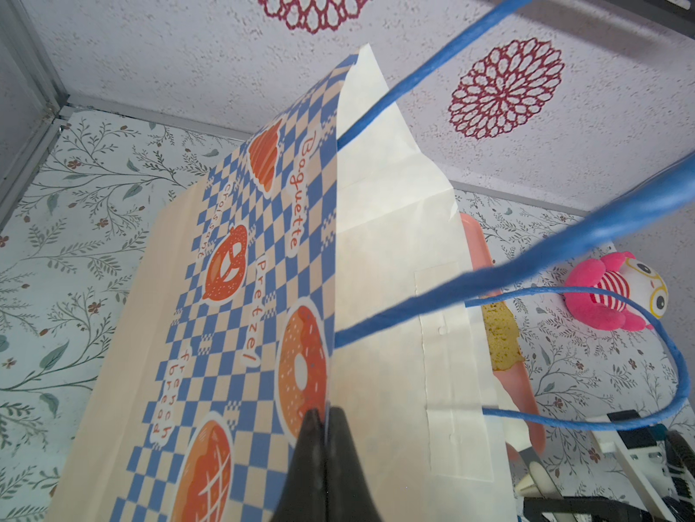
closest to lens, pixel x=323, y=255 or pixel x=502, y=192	pixel x=323, y=255
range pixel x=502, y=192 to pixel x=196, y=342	702mm
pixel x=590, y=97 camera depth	533mm
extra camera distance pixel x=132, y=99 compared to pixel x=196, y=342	316mm
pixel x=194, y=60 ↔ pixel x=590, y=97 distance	664mm
